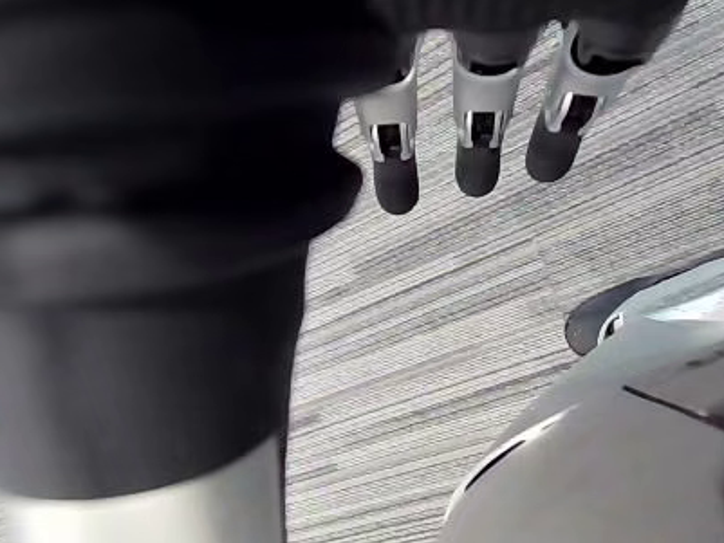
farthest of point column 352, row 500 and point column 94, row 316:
Point column 352, row 500.
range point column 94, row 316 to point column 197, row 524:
4 centimeters.
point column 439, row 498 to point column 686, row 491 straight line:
55 centimeters.
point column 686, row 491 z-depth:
11 centimeters.
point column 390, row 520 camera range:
65 centimeters.
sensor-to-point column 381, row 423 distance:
66 centimeters.
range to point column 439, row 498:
62 centimeters.
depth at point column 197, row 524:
8 centimeters.
